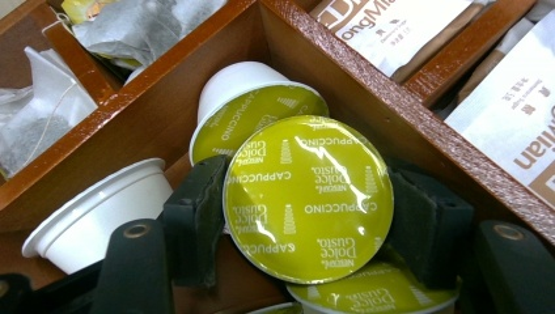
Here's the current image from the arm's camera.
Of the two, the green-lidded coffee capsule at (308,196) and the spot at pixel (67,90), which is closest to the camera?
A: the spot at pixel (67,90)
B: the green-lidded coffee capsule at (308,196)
B
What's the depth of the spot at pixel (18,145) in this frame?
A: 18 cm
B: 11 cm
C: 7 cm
B
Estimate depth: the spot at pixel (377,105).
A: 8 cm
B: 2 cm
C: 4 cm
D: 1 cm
A
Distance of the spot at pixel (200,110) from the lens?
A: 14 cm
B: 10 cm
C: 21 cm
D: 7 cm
B
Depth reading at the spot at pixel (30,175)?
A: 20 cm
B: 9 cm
B
